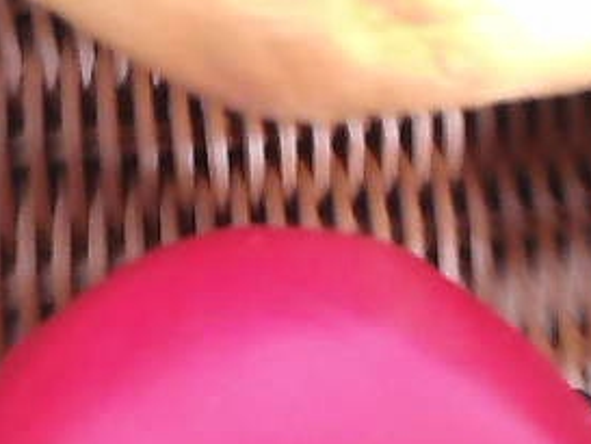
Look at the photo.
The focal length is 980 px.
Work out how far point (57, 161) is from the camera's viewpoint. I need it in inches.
6.0
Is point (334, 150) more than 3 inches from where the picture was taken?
Yes.
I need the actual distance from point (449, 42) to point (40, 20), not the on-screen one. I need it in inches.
2.9
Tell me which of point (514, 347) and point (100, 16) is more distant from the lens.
point (100, 16)
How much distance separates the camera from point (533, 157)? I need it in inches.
6.2
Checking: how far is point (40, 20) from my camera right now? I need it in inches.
6.0
